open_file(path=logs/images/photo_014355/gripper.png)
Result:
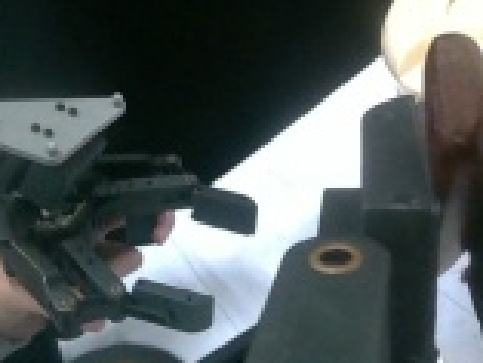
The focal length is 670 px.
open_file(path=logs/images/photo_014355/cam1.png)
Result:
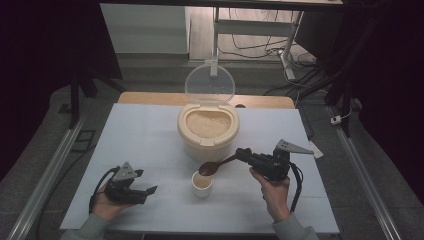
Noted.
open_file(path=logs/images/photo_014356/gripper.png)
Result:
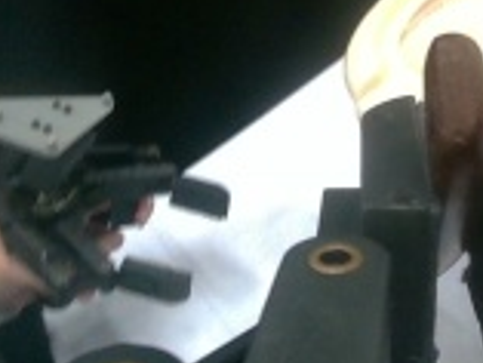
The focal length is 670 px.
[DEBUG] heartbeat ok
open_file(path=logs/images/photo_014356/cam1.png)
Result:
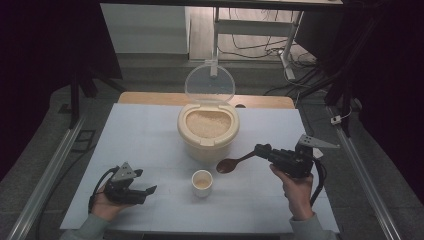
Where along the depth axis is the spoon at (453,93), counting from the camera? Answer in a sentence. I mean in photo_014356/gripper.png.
The distance from the camera to the spoon at (453,93) is 8.4 centimetres.
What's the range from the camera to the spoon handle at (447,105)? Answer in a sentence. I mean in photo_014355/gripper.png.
The distance from the camera to the spoon handle at (447,105) is 8.3 centimetres.
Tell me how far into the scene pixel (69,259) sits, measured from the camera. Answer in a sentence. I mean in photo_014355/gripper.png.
The depth of pixel (69,259) is 37.2 centimetres.
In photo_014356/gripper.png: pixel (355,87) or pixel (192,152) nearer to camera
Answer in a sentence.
Checking pixel (355,87) against pixel (192,152), the one with less depth is pixel (355,87).
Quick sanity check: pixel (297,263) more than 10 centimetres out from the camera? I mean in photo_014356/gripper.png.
no
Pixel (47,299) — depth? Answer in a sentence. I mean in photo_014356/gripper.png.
Relative to the camera, pixel (47,299) sits at a depth of 47.9 centimetres.
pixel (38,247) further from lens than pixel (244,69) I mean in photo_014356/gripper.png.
no
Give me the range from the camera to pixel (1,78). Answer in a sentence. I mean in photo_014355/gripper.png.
Pixel (1,78) lies at roughly 114.9 centimetres from the camera.
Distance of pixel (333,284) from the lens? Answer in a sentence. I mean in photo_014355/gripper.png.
In camera coordinates, pixel (333,284) has a depth of 6.9 centimetres.
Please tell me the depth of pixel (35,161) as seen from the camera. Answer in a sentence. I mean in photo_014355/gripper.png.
Seen from the camera, pixel (35,161) lies at a depth of 36.1 centimetres.
